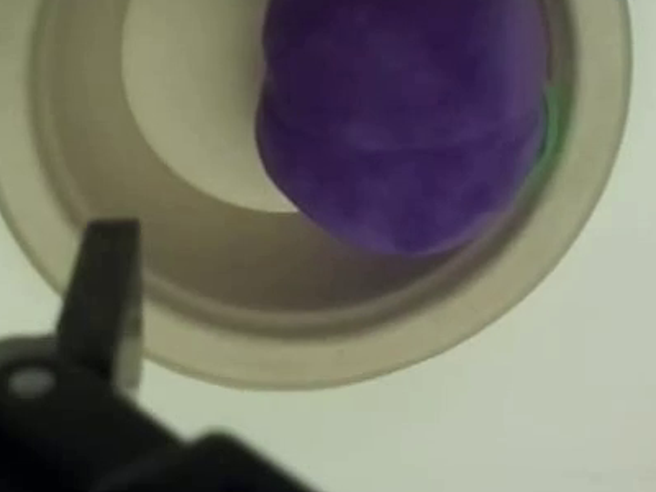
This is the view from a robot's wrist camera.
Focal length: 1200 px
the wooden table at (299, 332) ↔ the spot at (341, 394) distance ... no wooden table in this image
bowl position in the image ... (184, 355)
measured depth of the spot at (458, 132) ... 26.6 cm
